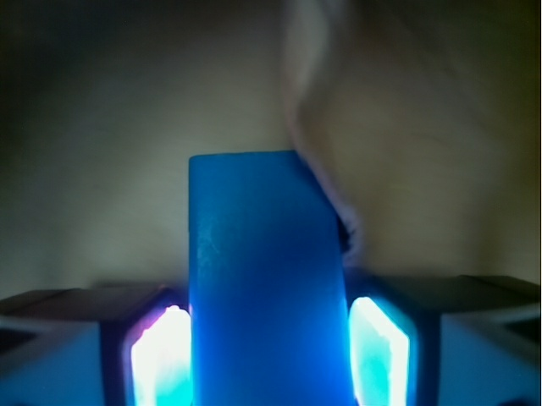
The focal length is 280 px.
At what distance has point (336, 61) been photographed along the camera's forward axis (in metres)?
0.082

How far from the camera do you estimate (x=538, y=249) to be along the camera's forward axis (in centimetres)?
7.7
